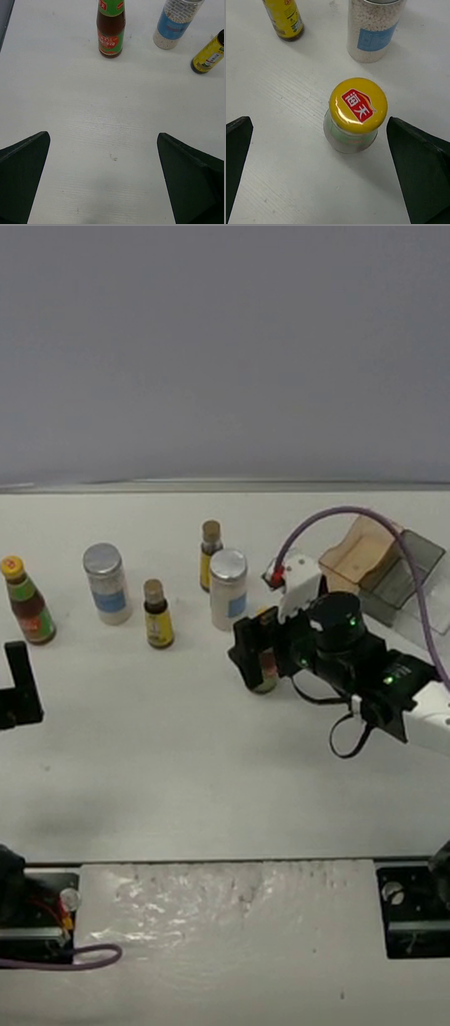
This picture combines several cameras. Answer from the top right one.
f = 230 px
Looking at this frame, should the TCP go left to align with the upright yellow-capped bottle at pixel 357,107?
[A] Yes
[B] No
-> B
